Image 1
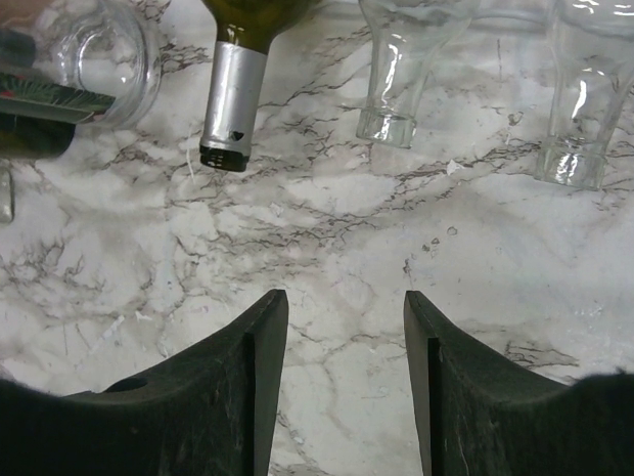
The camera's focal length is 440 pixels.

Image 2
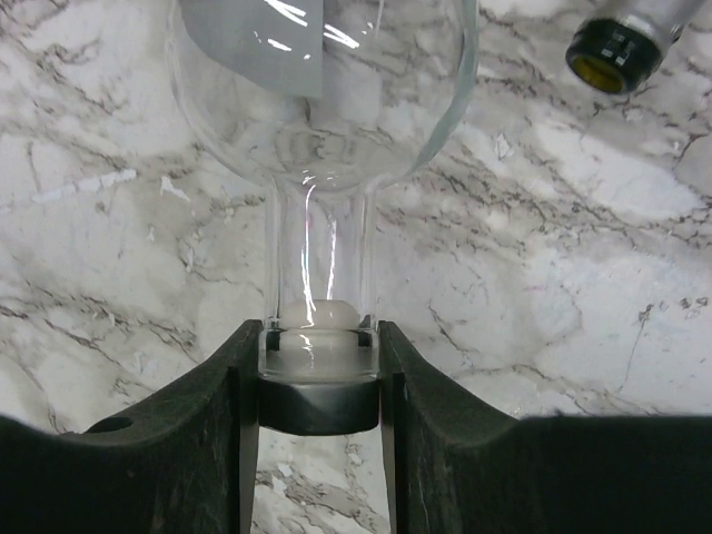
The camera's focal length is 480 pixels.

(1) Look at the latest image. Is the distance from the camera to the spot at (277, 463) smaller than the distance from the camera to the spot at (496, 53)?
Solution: No.
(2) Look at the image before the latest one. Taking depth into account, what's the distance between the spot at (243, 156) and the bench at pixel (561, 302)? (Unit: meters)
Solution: Somewhere around 0.198m.
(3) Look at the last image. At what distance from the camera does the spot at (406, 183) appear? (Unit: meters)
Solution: The depth is 0.223m.
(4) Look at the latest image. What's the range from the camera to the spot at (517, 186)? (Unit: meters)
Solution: The depth is 0.218m.
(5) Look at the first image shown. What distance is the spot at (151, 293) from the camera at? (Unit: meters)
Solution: It's 0.370m away.
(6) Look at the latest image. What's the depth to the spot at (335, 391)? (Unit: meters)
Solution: 0.120m.
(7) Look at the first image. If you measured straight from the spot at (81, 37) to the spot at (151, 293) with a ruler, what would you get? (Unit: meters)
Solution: Estimated: 0.212m.
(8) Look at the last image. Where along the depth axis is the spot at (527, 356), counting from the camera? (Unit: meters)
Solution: Somewhere near 0.227m.
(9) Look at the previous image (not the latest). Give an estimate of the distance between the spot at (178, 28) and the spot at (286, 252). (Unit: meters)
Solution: approx 0.182m
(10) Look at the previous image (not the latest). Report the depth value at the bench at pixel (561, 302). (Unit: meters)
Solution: 0.232m, roughly.
